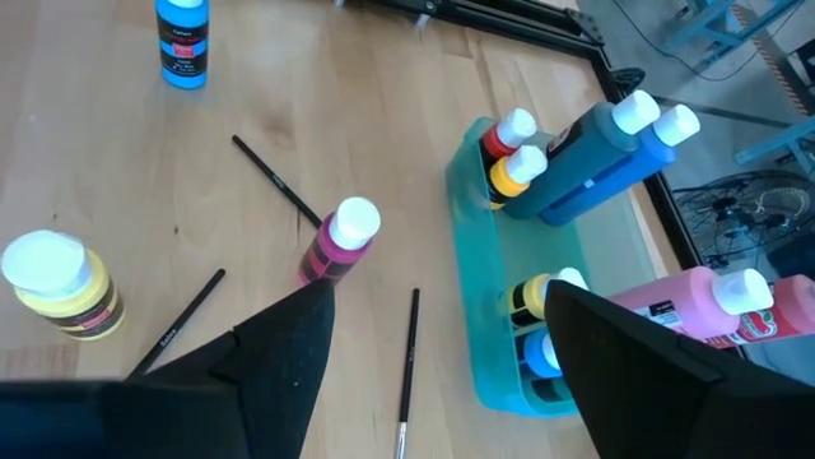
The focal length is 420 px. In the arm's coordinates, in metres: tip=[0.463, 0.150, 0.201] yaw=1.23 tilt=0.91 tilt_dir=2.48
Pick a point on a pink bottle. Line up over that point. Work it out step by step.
Pink bottle: pixel (341, 239)
Where the gripper would land: (303, 388)
Error right in the image ≈ -0.001 m
Error up in the image ≈ 0.074 m
Image right, in the arm's axes = (cos(yaw), sin(yaw)) = (cos(1.23), sin(1.23)) = (0.334, 0.942)
Image up, in the arm's axes = (-sin(yaw), cos(yaw)) = (-0.942, 0.334)
Move = error right · image right + error up · image up = -0.001 · (0.334, 0.942) + 0.074 · (-0.942, 0.334) = (-0.070, 0.024) m
Target = tip + move = (0.463, 0.150) + (-0.070, 0.024) = (0.393, 0.174) m
Distance to move = √((-0.070)² + 0.024²) = 0.074 m
Lined up already (within 0.02 m)? 0.074 ≥ 0.02, so no
